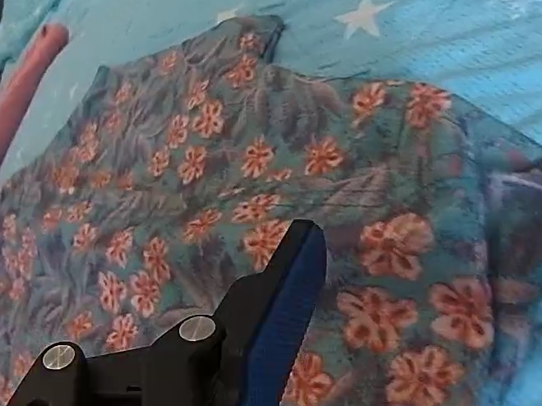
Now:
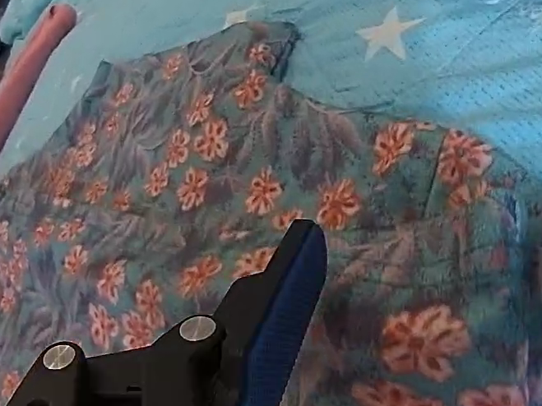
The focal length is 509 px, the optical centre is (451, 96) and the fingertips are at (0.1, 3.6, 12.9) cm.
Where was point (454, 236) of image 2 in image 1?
[418, 157]
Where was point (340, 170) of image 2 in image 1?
[324, 130]
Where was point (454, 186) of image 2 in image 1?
[421, 128]
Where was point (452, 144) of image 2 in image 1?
[418, 93]
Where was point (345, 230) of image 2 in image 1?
[328, 174]
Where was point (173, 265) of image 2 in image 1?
[177, 222]
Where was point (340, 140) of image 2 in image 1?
[324, 105]
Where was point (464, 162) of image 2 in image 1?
[428, 107]
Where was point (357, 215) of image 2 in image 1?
[339, 165]
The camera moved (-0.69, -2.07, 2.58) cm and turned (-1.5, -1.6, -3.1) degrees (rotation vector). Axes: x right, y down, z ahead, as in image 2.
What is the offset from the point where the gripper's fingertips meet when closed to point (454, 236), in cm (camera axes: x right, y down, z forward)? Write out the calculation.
Same point in image 1: (418, 157)
Lens distortion: small
Corrected for the turn = (418, 157) rotated by (1.5, 1.6, 3.1) degrees = (429, 142)
Disparity in y = 142 - 236 = -94 px
Pixels from centre = 142 - 96 = 46 px
Depth = (focal length * move down - pixels from centre * move ahead) / disparity = (509 * (-2.07) - 46 * 2.58) / (-94) = (-1053.63 - 118.68) / (-94) = -1172.31 / (-94) = 12.5 cm
Right of the camera = (x - centre x) * depth / focal length = (454 - 451) * 12.5 / 509 = 0.1 cm
Down from the camera = (y - centre y) * depth / focal length = (236 - 96) * 12.5 / 509 = 3.4 cm
From the fingertips = (right, down, depth) - fingertips = (0.1, 3.4, 12.5) - (0.1, 3.6, 12.9) = (0.0, -0.2, -0.4) cm
Would closing now pinch that exact spot? yes
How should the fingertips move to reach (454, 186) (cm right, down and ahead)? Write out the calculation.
Same point in image 1: (421, 128)
Lens distortion: small
Corrected for the turn = (421, 128) rotated by (1.5, 1.6, 3.1) degrees = (434, 113)
Disparity in y = 113 - 186 = -73 px
Pixels from centre = 113 - 96 = 17 px
Depth = (focal length * move down - pixels from centre * move ahead) / disparity = (509 * (-2.07) - 17 * 2.58) / (-73) = (-1053.63 - 43.86) / (-73) = -1097.49 / (-73) = 15.0 cm
Right of the camera = (x - centre x) * depth / focal length = (454 - 451) * 15.0 / 509 = 0.1 cm
Down from the camera = (y - centre y) * depth / focal length = (186 - 96) * 15.0 / 509 = 2.7 cm
From the fingertips = (right, down, depth) - fingertips = (0.1, 2.7, 15.0) - (0.1, 3.6, 12.9) = (0.0, -0.9, 2.1) cm
Would closing now pinch that exact spot? no
